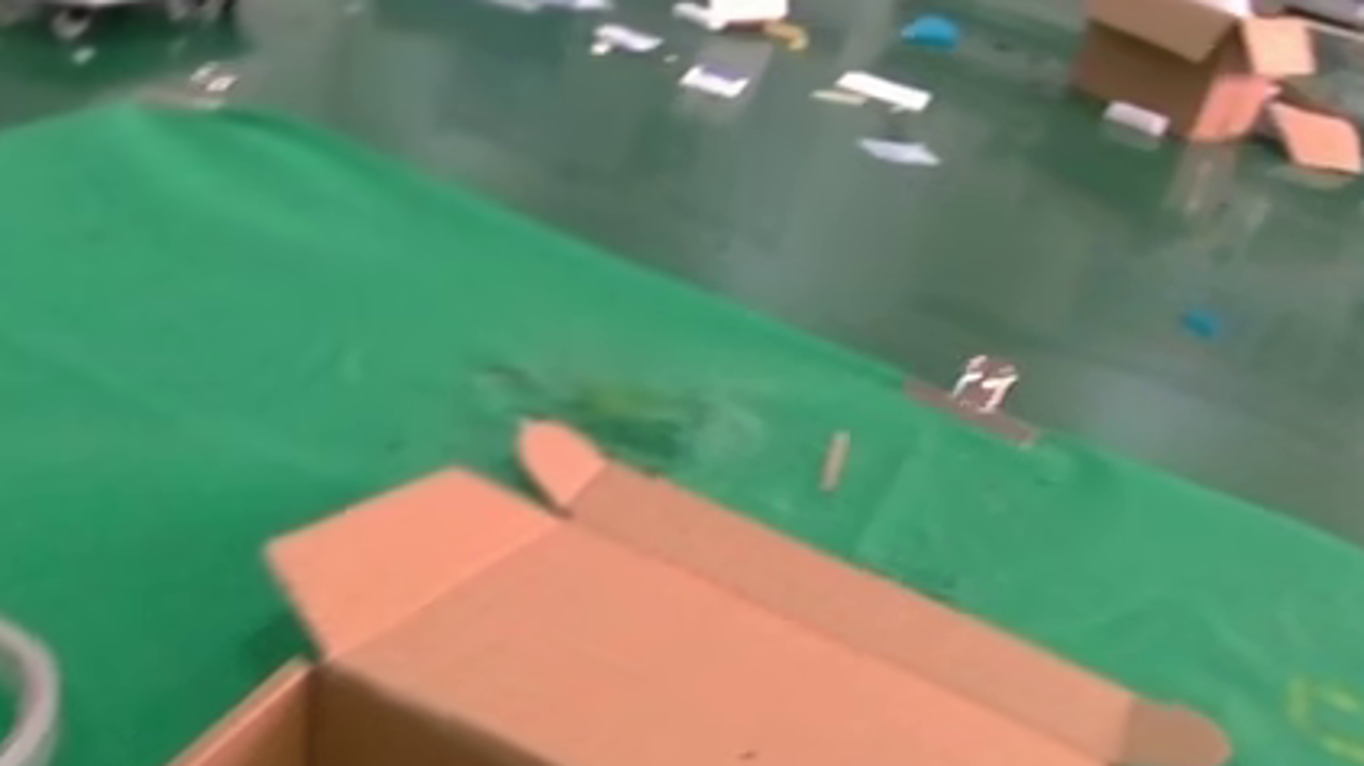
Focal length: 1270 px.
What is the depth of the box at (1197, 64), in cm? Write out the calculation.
True size: about 58.8 cm
Edge pixels: (1088, 32), (1277, 89)
Size in the image = sqrt((1277 - 1088)^2 + (89 - 32)^2) = 197 px
Depth = focal length * true size / size in the image = 1270 * 58.8 / 197 = 379.1 cm
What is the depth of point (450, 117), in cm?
298.7
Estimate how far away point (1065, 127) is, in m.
4.00
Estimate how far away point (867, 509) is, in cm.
57.8
